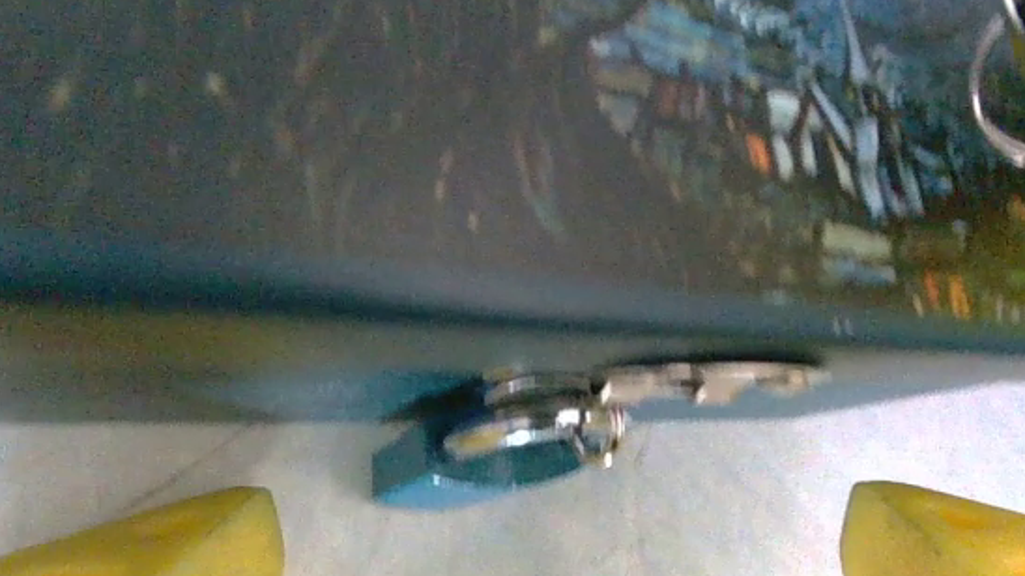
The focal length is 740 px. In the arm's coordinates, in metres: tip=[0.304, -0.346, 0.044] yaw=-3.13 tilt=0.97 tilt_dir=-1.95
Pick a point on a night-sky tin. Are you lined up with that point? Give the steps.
Night-sky tin: at (528, 77)
Where the gripper would land if it went straight down: (481, 533)
Gap right in the picture ≈ -0.032 m, ignoring height (the point only appears right of the landing spot because of the viewpoint)
Gap up in the picture ≈ 0.022 m
Picture right, in the arm's axes = (cos(yaw), sin(yaw)) = (cos(-3.13), sin(-3.13)) = (-1.000, -0.012)
Picture up, in the arm's axes = (-sin(yaw), cos(yaw)) = (0.012, -1.000)
Move = gap right × picture right + gap up × picture up = -0.032 × (-1.000, -0.012) + 0.022 × (0.012, -1.000) = (0.032, -0.022) m
New position = tip + move = (0.304, -0.346) + (0.032, -0.022) = (0.336, -0.368) m
Distance to move = √(0.032² + (-0.022)²) = 0.039 m
Lined up (within 0.02 m)? 0.039 ≥ 0.02, so no
